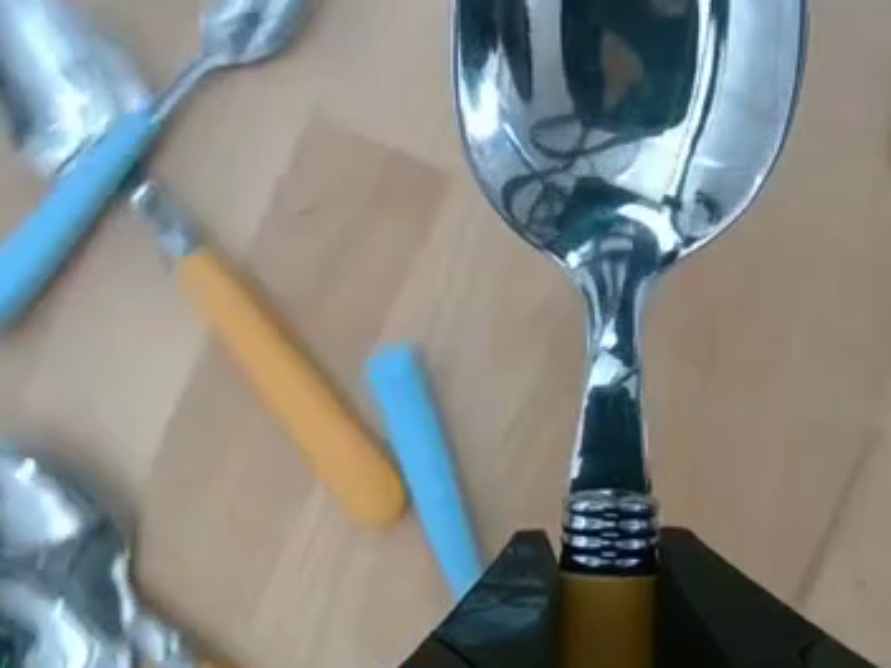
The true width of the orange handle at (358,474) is 2 cm.
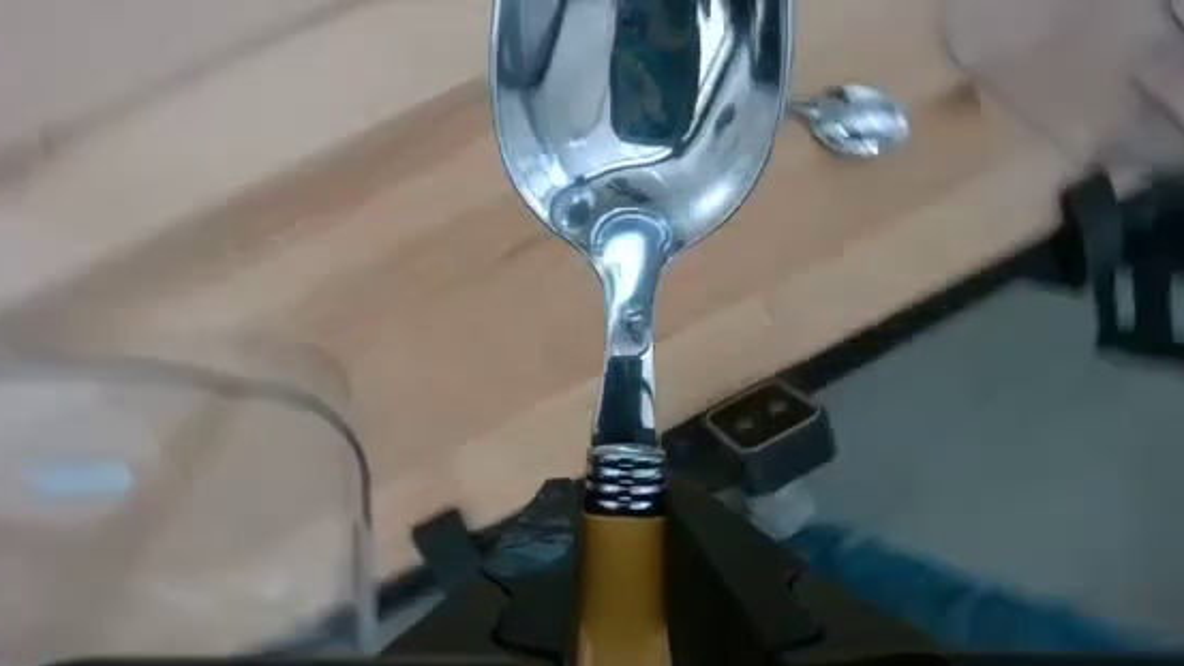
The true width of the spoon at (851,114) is 4 cm.
